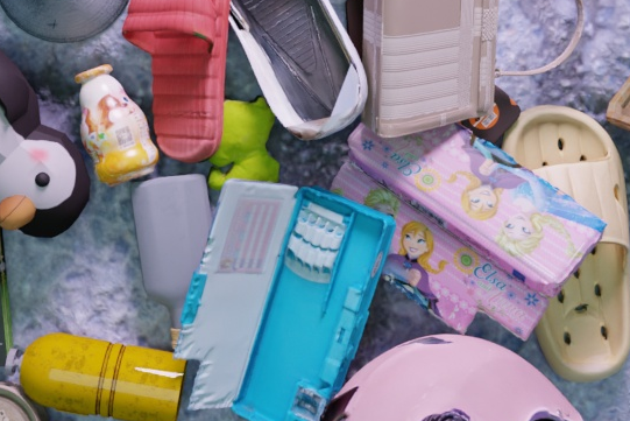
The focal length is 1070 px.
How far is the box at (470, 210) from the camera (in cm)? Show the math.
Edges: (355, 129), (564, 281)
Actual span ≈ 22.8 cm
Apparent span = √((564 − 355)² + (281 − 129)²) = 258 px
Distance = focal length × actual span ÷ apparent span = 1070 × 22.8 ÷ 258 = 94.6 cm
